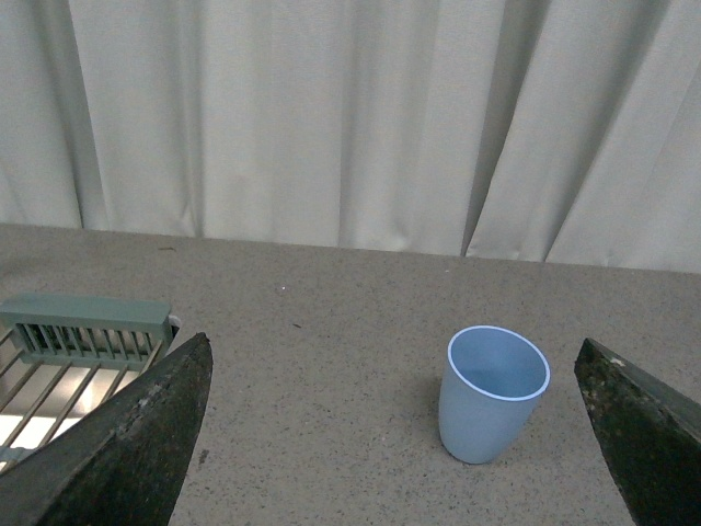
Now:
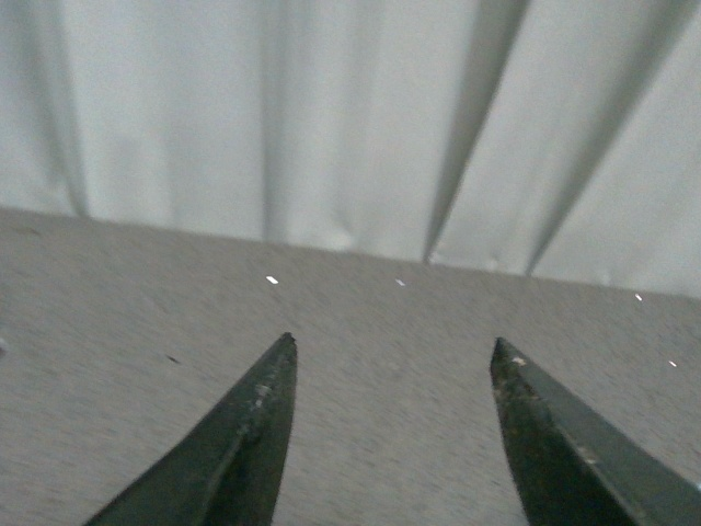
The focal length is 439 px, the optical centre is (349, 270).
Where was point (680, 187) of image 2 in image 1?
[652, 184]
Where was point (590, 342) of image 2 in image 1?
[596, 305]
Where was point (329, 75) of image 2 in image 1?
[389, 122]
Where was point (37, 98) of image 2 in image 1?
[179, 152]
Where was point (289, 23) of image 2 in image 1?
[361, 89]
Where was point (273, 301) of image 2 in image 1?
[356, 287]
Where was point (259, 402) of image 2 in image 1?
on the gripper
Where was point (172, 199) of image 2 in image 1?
[270, 219]
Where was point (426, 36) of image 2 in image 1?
[458, 92]
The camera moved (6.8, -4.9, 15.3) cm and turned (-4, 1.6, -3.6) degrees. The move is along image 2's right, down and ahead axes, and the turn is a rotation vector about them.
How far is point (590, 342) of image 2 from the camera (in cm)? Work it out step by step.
Match in image 1: (596, 305)
Lens distortion: small
Corrected for the turn = (596, 305) rotated by (4, -1.6, 3.6) degrees = (577, 289)
Disparity in y = 289 - 342 = -53 px
Pixels from centre = 289 - 270 = 19 px
Depth = (focal length * move down - pixels from centre * move ahead) / disparity = (439 * (-4.9) - 19 * 15.3) / (-53) = (-2151.1 - 290.7) / (-53) = -2441.8 / (-53) = 46.1 cm
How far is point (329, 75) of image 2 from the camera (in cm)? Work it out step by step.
Match in image 1: (389, 122)
Lens distortion: small
Corrected for the turn = (389, 122) rotated by (4, -1.6, 3.6) degrees = (388, 90)
Disparity in x = 388 - 329 = 59 px
Pixels from centre = 388 - 349 = 39 px
Depth = (focal length * move right - pixels from centre * move ahead) / disparity = (439 * 6.8 - 39 * 15.3) / 59 = (2985.2 - 596.7) / 59 = 2388.5 / 59 = 40.5 cm
